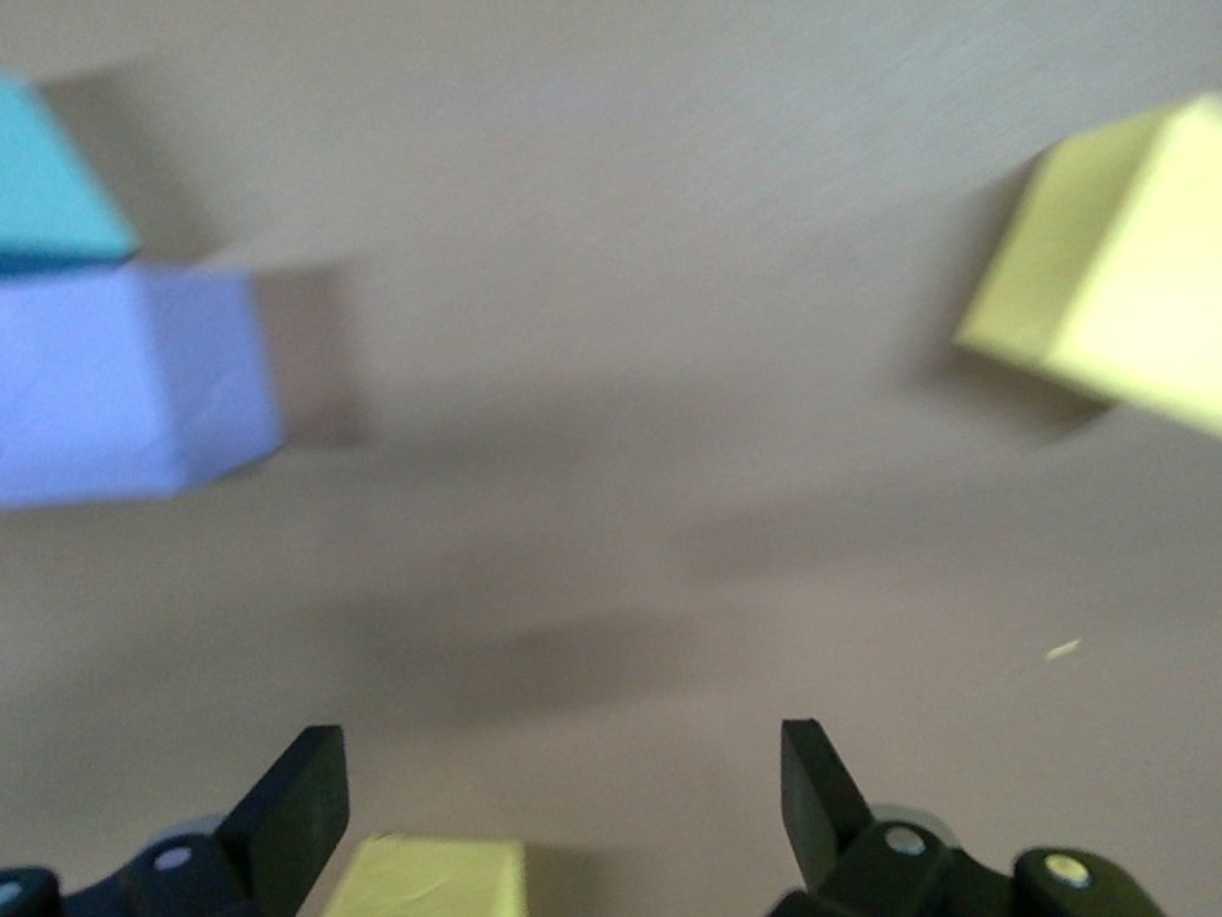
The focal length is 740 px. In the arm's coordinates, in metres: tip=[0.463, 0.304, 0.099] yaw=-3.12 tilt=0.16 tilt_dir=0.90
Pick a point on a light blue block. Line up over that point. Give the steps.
Light blue block: at (138, 392)
Where the gripper would land: (611, 562)
Offset right in the picture ~ -0.124 m
Offset up in the picture ~ 0.069 m
Picture right, in the arm's axes = (cos(yaw), sin(yaw)) = (cos(-3.12), sin(-3.12)) = (-1.000, -0.022)
Picture up, in the arm's axes = (-sin(yaw), cos(yaw)) = (0.022, -1.000)
Move = offset right * picture right + offset up * picture up = -0.124 * (-1.000, -0.022) + 0.069 * (0.022, -1.000) = (0.126, -0.066) m
New position = tip + move = (0.463, 0.304) + (0.126, -0.066) = (0.589, 0.238) m
Distance to move = sqrt(0.126**2 + (-0.066)**2) = 0.142 m
Lined up to begin with (within 0.02 m)? 0.142 >= 0.02, so no
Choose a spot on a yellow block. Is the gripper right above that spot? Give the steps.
Yellow block: at (401, 877)
Where the gripper would land: (611, 562)
Offset right in the picture ~ -0.081 m
Offset up in the picture ~ -0.126 m
Picture right, in the arm's axes = (cos(yaw), sin(yaw)) = (cos(-3.12), sin(-3.12)) = (-1.000, -0.022)
Picture up, in the arm's axes = (-sin(yaw), cos(yaw)) = (0.022, -1.000)
Move = offset right * picture right + offset up * picture up = -0.081 * (-1.000, -0.022) + (-0.126) * (0.022, -1.000) = (0.078, 0.128) m
New position = tip + move = (0.463, 0.304) + (0.078, 0.128) = (0.541, 0.432) m
Distance to move = sqrt(0.078**2 + 0.128**2) = 0.150 m
Lined up (within 0.02 m)? 0.150 >= 0.02, so no
